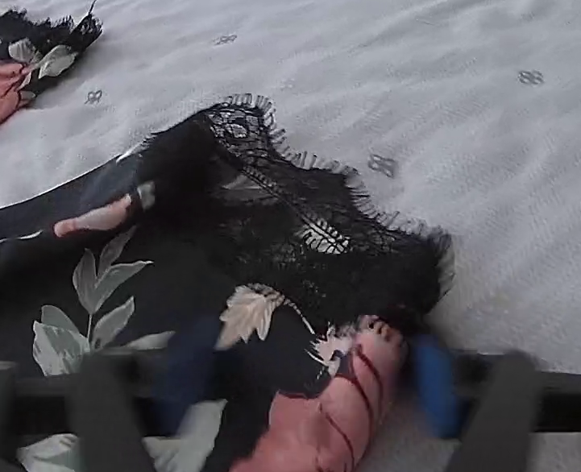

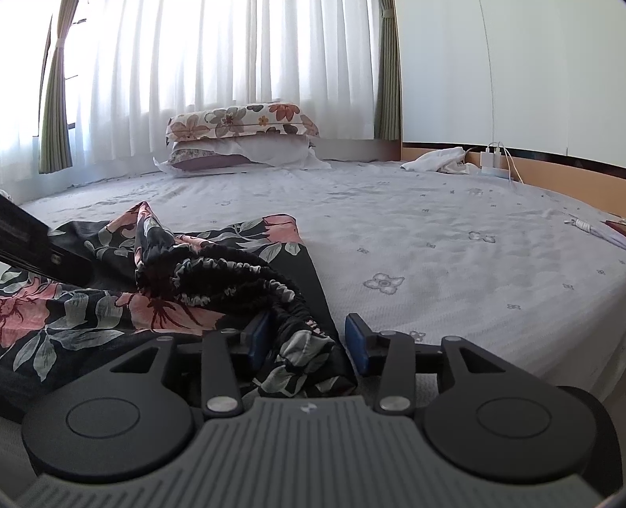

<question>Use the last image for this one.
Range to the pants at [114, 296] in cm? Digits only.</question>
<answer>14.3</answer>
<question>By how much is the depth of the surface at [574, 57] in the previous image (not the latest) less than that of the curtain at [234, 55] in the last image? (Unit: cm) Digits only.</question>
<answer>119.5</answer>
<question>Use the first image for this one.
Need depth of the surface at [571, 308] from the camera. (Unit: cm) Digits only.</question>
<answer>15.4</answer>
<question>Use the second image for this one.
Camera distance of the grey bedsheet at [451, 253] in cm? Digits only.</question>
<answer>28.0</answer>
